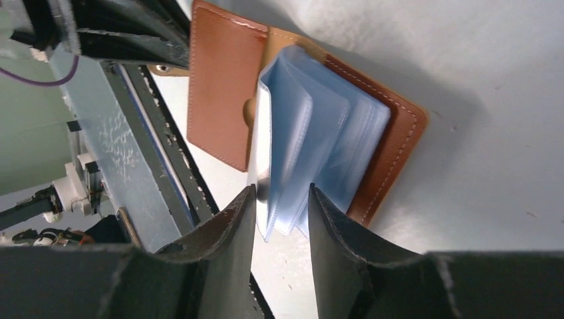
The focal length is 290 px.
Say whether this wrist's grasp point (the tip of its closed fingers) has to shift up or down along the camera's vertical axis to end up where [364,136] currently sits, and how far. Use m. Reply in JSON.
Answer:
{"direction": "up", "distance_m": 0.027}

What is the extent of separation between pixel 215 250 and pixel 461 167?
0.102m

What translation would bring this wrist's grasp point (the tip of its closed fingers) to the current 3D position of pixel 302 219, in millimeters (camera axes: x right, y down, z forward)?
(11, 15, 4)

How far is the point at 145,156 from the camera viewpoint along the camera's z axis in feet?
1.312

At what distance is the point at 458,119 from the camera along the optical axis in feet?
0.365

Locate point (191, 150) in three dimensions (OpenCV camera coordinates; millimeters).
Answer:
(-98, -10, 300)

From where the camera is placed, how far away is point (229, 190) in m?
0.264

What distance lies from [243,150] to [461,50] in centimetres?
13.8

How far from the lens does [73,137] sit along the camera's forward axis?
29.61 inches

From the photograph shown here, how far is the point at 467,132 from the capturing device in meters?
0.111

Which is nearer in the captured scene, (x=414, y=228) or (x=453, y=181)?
(x=453, y=181)

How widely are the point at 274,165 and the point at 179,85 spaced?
0.181m

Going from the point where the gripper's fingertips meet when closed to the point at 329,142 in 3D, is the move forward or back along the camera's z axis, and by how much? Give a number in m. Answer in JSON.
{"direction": "back", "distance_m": 0.021}

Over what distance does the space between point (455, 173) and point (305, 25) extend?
10.2 cm

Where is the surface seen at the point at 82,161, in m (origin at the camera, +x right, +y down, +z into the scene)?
(-0.555, 0.004, 0.781)

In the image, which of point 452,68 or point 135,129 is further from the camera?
point 135,129

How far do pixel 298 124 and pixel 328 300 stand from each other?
0.071 meters

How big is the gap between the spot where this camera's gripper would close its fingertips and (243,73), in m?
0.077

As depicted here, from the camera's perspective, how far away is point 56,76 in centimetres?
78.4

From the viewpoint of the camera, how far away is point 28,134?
4.484 feet

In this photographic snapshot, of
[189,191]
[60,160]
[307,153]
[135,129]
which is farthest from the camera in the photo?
[60,160]

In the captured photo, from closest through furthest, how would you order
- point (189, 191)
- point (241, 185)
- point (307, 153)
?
1. point (307, 153)
2. point (241, 185)
3. point (189, 191)

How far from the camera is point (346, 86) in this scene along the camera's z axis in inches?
4.87

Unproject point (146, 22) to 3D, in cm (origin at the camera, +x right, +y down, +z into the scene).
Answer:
(-8.4, -8.3, 17.3)

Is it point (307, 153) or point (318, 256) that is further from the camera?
point (307, 153)

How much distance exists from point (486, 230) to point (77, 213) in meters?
1.177

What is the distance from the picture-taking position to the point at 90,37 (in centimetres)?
17.6
